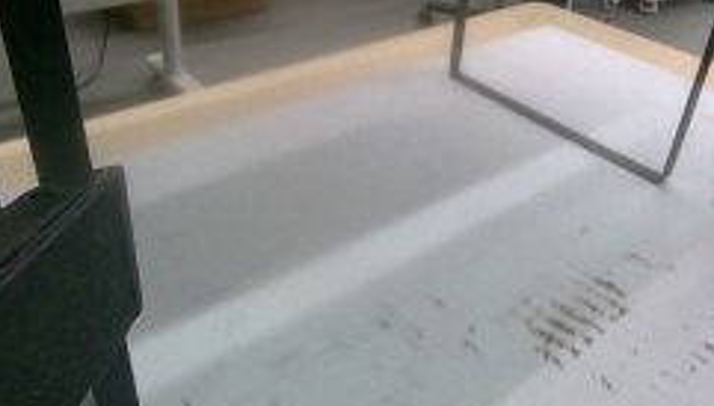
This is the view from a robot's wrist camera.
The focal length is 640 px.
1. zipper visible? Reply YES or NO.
NO
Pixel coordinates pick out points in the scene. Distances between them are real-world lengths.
2. From the spot at x=712, y=285, how far is the spot at x=573, y=125?
17.3 centimeters
3. Tell me the distance from the camera to the spot at x=235, y=200.
38.4 centimeters
